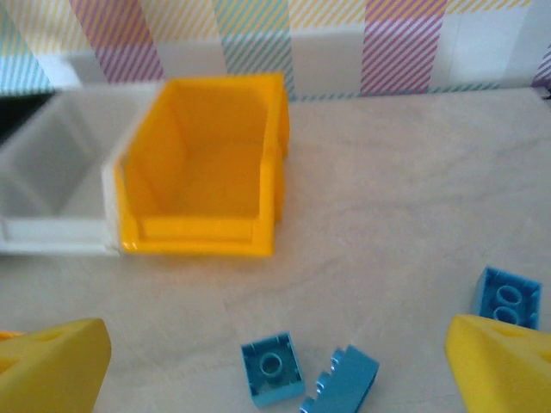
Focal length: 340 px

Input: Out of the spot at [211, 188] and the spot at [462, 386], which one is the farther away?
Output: spot at [211, 188]
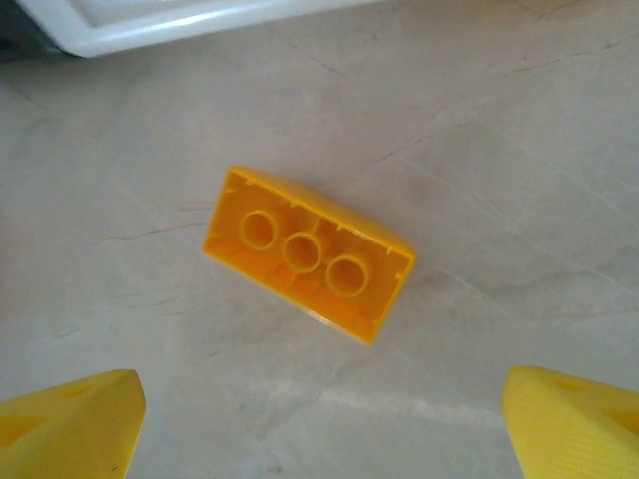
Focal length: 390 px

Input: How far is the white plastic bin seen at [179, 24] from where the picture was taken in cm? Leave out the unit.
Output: 10.9
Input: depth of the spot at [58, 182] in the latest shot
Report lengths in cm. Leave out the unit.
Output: 17.7
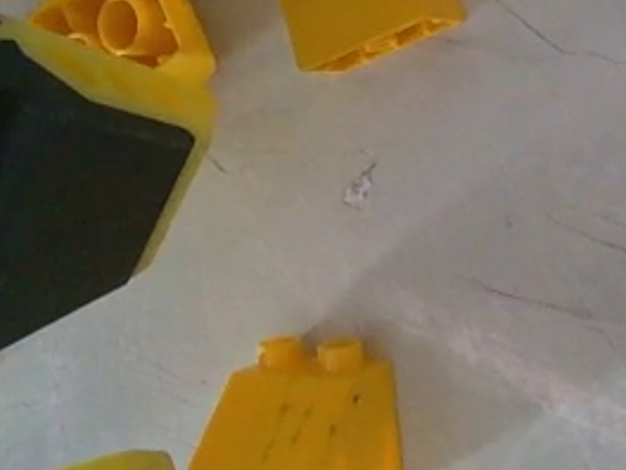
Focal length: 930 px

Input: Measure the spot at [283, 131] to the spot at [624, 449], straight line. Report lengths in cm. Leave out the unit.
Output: 9.9
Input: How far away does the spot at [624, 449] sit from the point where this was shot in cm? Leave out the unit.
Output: 17.3
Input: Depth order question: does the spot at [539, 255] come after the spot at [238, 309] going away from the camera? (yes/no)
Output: no
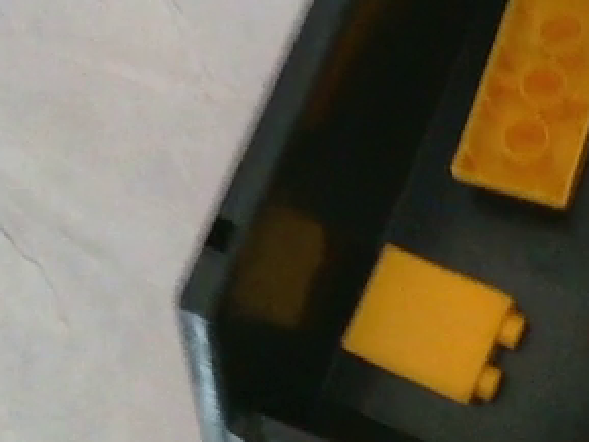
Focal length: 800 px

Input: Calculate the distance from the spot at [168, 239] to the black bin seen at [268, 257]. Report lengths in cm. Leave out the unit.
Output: 9.3
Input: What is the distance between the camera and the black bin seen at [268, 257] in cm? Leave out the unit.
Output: 18.4
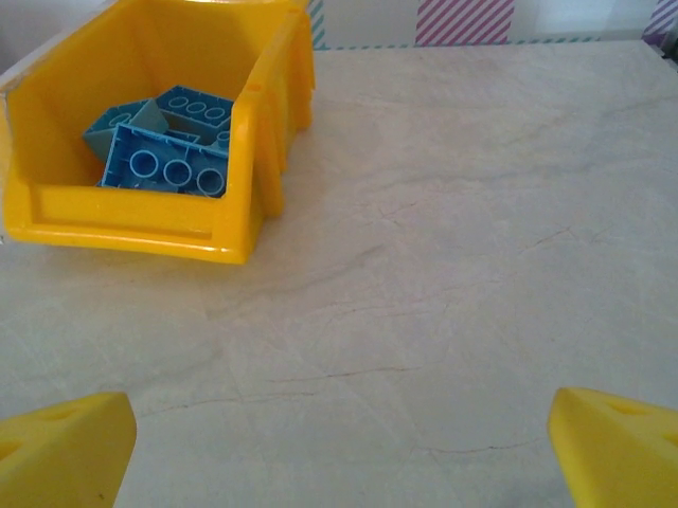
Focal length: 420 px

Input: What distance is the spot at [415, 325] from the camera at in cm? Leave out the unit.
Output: 18.9
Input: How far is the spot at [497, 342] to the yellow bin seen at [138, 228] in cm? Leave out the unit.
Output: 17.2
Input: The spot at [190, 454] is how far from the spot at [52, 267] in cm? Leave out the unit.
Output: 13.7
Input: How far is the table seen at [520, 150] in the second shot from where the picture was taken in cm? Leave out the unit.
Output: 11.7
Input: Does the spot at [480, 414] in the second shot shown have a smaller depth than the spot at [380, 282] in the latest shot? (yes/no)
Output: yes
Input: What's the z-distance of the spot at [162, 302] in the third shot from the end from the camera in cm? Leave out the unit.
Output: 24.1
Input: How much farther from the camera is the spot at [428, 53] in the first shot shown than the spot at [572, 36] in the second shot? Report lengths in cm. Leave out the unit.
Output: 30.5
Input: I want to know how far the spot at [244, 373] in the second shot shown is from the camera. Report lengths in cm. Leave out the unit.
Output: 16.4
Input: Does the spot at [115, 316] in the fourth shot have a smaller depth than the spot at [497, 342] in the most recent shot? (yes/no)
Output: no
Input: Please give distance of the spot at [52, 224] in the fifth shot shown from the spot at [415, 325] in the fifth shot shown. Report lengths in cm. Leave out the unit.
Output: 17.7
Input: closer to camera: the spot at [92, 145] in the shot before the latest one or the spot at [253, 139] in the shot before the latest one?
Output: spot at [253, 139] in the shot before the latest one
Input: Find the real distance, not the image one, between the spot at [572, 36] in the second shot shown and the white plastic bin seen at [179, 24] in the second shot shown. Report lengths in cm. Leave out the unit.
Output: 10.9
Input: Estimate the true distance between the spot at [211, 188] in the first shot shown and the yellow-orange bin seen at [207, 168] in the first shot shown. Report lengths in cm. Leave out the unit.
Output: 3.3
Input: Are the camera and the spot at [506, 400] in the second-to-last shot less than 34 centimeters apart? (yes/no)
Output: yes
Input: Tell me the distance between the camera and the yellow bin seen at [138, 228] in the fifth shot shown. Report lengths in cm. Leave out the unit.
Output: 19.6
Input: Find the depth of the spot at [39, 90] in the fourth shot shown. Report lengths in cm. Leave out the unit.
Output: 30.4
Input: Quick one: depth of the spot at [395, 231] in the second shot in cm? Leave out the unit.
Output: 13.3
